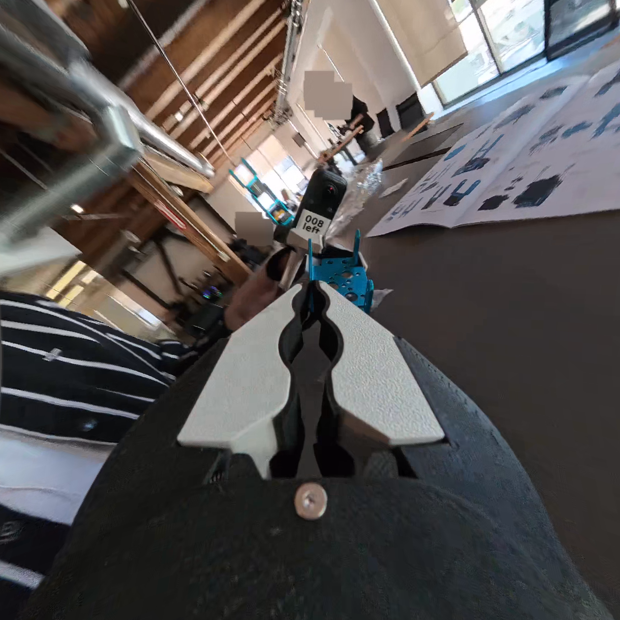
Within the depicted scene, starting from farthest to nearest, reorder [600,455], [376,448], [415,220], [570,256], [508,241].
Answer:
1. [415,220]
2. [508,241]
3. [570,256]
4. [600,455]
5. [376,448]

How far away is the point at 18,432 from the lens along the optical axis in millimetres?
222

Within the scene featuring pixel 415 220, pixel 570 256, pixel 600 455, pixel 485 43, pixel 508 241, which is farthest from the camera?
pixel 485 43

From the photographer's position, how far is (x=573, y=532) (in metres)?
0.103

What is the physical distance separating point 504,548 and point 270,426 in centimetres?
4.9

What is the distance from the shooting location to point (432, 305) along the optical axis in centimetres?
24.8

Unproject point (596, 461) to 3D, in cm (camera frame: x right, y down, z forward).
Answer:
(11.8, 6.2, 11.1)

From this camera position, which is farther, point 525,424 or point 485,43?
point 485,43

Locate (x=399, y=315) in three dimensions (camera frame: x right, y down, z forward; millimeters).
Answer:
(90, 5, 271)

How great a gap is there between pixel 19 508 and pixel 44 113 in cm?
339.8

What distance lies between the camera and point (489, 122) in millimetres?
480

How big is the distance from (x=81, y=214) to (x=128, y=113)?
2.279 meters

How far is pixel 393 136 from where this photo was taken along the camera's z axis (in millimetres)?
3448

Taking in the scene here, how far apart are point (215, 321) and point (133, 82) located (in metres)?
4.950

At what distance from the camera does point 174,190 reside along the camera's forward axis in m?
3.994

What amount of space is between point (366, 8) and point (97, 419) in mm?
6174

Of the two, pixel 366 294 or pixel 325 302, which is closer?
pixel 325 302

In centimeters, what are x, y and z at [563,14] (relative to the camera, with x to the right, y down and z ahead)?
(172.3, -200.7, 182.8)

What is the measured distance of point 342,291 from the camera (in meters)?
0.167

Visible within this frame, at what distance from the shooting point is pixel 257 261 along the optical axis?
11.437ft

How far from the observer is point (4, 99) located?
197.8cm

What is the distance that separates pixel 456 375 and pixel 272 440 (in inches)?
6.09

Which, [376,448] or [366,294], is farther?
[366,294]
